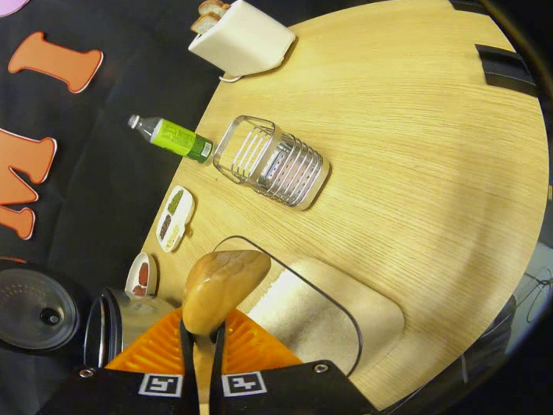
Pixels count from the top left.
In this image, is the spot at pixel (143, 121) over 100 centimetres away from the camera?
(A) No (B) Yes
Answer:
(A)
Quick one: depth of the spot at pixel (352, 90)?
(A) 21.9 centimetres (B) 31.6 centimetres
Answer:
(B)
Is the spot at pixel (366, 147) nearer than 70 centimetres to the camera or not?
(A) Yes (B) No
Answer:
(A)
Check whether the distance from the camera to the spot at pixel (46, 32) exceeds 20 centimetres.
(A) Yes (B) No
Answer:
(A)
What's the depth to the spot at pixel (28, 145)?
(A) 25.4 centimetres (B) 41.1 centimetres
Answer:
(B)
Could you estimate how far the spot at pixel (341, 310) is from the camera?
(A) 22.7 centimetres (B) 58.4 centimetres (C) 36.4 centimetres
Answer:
(A)
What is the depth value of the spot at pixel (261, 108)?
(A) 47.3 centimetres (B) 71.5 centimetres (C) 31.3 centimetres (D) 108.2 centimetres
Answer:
(A)
